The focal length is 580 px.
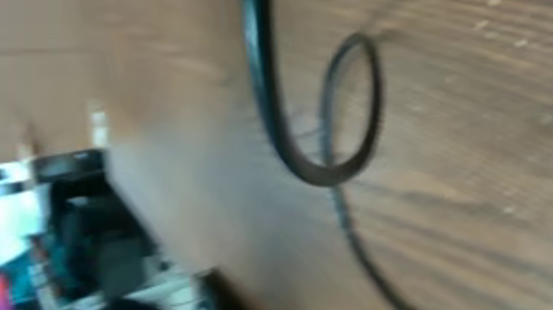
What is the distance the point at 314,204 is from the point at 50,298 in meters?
2.842

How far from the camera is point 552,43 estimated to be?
192 mm

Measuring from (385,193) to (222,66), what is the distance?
200 millimetres

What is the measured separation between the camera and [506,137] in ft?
0.709

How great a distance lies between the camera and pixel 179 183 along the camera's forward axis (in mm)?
598

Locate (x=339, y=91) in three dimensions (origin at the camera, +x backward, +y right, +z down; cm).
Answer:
(-31.1, 3.5, -3.4)

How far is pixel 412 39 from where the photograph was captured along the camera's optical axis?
0.255 m

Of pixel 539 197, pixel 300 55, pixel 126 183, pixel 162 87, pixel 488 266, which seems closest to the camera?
pixel 539 197

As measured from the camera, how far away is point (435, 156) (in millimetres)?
254

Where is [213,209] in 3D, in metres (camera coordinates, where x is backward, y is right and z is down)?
(-0.521, -0.055, 0.050)

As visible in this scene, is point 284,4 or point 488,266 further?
point 284,4

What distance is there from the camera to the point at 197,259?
59.1cm

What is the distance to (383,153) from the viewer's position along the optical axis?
0.941 ft

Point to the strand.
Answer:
(298,155)

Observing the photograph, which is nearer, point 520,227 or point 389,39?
point 520,227

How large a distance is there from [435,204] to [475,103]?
2.12 inches

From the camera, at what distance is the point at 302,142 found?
1.170 ft
